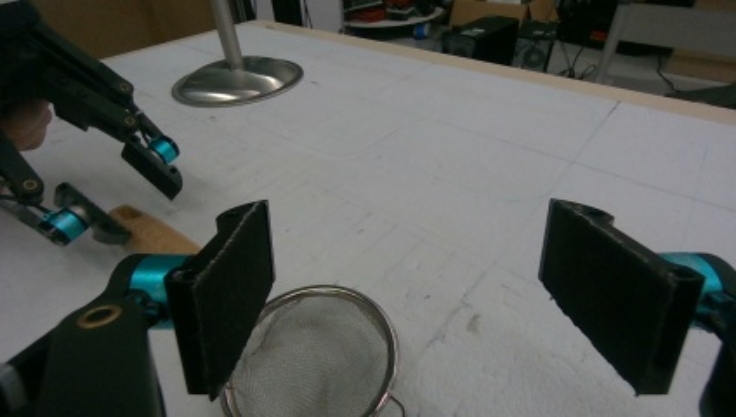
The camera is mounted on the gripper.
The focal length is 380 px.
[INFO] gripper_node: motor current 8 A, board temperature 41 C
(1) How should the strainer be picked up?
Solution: Gently, by its rim, without pressing on the mesh.
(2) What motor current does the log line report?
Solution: 8 A
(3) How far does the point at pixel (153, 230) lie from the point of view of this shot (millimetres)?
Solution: approximately 207 mm
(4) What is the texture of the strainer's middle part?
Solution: It is a fine wire mesh.
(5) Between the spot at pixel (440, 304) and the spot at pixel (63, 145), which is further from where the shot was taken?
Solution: the spot at pixel (63, 145)
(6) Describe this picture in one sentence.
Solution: A robot gripper with two open black jaws is over a white table with a round metal strainer on it, with another gripper at the left and a metal pole on a round base behind.
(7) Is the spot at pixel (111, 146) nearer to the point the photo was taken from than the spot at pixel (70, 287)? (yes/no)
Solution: no
